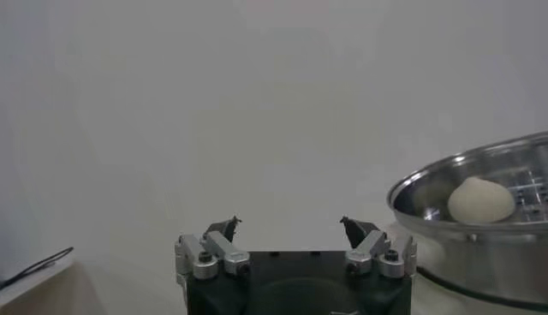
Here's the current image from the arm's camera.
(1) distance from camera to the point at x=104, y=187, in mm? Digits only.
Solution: 633
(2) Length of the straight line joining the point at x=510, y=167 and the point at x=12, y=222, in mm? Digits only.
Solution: 990
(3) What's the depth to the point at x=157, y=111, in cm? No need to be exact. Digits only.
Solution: 61
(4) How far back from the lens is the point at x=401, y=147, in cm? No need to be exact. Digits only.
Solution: 63
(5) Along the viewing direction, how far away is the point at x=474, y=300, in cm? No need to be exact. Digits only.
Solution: 26
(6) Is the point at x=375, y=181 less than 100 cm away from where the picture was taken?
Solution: Yes
